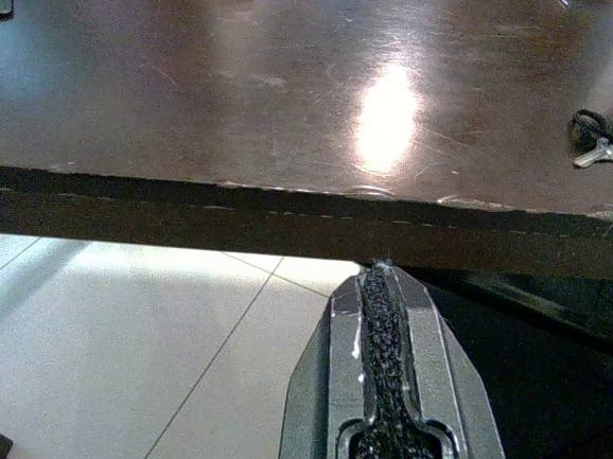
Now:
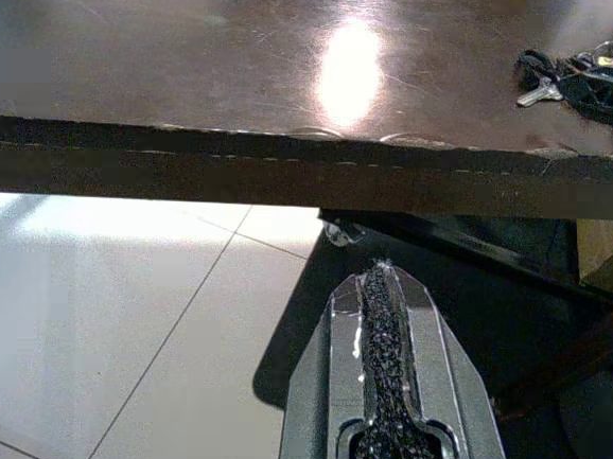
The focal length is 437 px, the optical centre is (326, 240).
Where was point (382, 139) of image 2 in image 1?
[439, 200]
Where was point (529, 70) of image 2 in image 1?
[585, 130]
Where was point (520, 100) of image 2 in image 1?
[577, 161]
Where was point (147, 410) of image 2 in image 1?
[178, 452]
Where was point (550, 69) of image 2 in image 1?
[607, 129]
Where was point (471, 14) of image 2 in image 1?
[521, 74]
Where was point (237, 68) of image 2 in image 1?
[295, 127]
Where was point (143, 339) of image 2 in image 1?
[178, 378]
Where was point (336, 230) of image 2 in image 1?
hidden
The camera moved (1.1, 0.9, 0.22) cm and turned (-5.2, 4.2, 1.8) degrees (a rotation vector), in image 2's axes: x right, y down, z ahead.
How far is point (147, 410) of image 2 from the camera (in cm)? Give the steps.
Same point in image 1: (178, 452)
Lens distortion: small
With the camera's turn undone = (178, 452) rotated by (5.2, -4.2, -1.8) degrees = (154, 415)
Shift in x = 154 - 147 = 7 px, too small to triangulate
Estimated depth ≈ 81.2 cm
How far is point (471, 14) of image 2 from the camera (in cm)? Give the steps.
Same point in image 1: (521, 74)
Lens distortion: small
With the camera's turn undone = (521, 74) rotated by (5.2, -4.2, -1.8) degrees = (485, 27)
Shift in x = 485 - 471 = 14 px
Pixels from centre = 485 - 326 = 159 px
Depth = (focal length · move right - pixels from centre · move ahead) / shift = (437 · 1.1 - 159 · 0.22) / 14 = (480.7 - 34.98) / 14 = 445.72 / 14 = 31.8 cm
